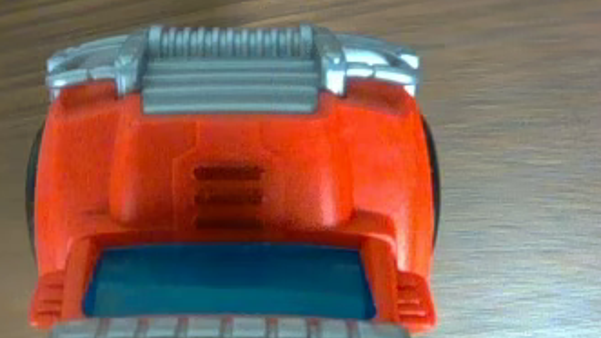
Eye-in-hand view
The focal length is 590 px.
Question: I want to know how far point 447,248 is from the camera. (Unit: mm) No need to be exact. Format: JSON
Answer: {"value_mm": 179}

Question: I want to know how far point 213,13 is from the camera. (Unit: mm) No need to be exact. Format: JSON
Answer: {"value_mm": 167}

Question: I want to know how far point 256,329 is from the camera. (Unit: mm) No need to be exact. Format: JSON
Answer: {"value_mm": 67}

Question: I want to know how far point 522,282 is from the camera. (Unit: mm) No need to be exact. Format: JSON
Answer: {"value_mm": 181}

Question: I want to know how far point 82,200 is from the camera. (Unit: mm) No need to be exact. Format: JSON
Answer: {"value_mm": 78}

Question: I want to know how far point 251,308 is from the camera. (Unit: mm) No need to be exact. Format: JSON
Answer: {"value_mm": 72}

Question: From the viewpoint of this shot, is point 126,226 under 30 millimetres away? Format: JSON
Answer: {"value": false}

